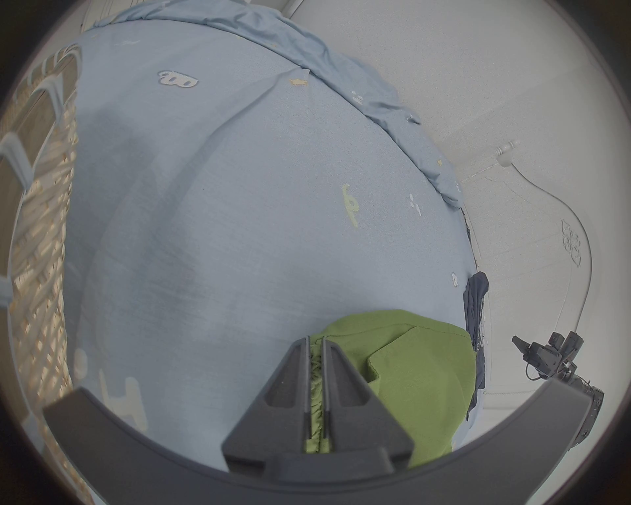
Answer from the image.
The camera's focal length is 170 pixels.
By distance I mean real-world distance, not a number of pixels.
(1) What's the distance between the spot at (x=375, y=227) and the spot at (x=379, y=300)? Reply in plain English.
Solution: The spot at (x=375, y=227) and the spot at (x=379, y=300) sit about 3.1 inches from each other.
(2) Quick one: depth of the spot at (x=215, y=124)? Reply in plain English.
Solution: The photo places the spot at (x=215, y=124) at a depth of 4.1 inches.
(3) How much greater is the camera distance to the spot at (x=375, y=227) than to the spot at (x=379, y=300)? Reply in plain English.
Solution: Subtracting the depth of the spot at (x=379, y=300) from that of the spot at (x=375, y=227) gives 1.2 inches.
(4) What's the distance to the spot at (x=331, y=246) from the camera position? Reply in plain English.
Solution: The distance between the camera and the spot at (x=331, y=246) comes out to 5.3 inches.
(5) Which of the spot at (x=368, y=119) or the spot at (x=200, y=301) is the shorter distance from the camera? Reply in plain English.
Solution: Depth-wise, of the spot at (x=368, y=119) and the spot at (x=200, y=301), the nearer is the spot at (x=200, y=301).
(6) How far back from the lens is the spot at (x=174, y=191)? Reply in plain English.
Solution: The depth of the spot at (x=174, y=191) is 3.1 inches.
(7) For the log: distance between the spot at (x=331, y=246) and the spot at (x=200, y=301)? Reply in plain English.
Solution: Straight-line distance, the spot at (x=331, y=246) to the spot at (x=200, y=301): 3.9 inches.
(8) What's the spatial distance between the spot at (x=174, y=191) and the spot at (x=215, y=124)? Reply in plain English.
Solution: distance from the spot at (x=174, y=191) to the spot at (x=215, y=124) is roughly 2.8 inches
